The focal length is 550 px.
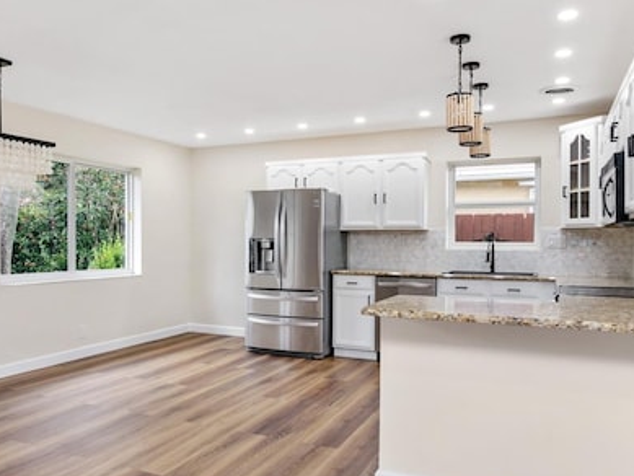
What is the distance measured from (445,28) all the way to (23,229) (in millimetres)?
4080

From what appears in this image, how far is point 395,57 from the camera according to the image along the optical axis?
380cm

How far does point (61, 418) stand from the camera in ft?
12.0

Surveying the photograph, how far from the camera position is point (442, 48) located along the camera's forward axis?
3620 millimetres

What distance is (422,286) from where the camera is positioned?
5.60 metres

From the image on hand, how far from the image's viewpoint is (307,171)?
249 inches

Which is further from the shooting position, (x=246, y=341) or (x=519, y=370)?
(x=246, y=341)

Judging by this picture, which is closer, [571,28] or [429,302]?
[429,302]

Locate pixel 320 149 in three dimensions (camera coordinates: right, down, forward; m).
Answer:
(0.03, -1.06, 6.63)

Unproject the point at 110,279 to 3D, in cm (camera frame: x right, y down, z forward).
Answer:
(-226, 45, 588)

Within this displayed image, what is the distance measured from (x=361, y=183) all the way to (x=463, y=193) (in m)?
1.13

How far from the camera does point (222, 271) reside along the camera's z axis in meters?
7.05

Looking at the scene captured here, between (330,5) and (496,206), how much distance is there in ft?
12.1

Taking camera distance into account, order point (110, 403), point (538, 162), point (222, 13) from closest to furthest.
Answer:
point (222, 13)
point (110, 403)
point (538, 162)

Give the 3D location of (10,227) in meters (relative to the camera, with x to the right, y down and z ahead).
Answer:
(-2.81, -0.10, 4.87)

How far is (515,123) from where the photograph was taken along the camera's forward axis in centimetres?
581

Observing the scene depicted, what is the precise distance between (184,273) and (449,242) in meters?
3.32

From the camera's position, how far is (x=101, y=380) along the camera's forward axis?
463 centimetres

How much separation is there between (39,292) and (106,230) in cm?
123

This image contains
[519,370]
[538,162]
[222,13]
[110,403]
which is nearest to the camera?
[519,370]

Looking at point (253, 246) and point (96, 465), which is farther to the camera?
point (253, 246)

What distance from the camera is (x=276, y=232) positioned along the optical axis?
598 centimetres

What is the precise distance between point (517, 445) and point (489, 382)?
29 cm
